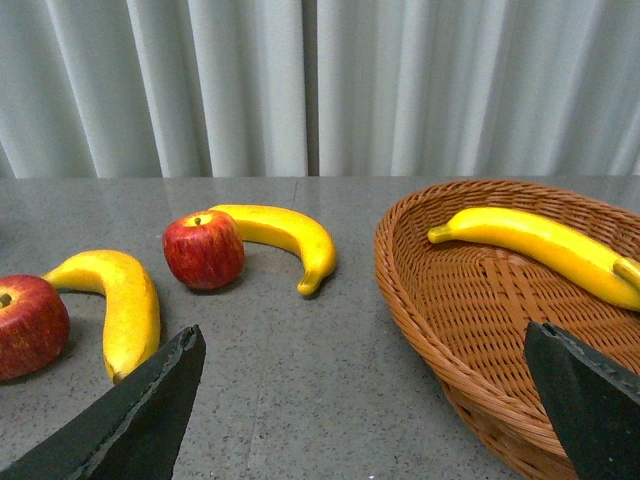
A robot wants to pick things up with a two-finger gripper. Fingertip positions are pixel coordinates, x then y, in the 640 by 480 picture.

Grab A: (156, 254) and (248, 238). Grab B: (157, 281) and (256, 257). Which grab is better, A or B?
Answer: A

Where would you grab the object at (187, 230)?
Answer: [[160, 262], [246, 238]]

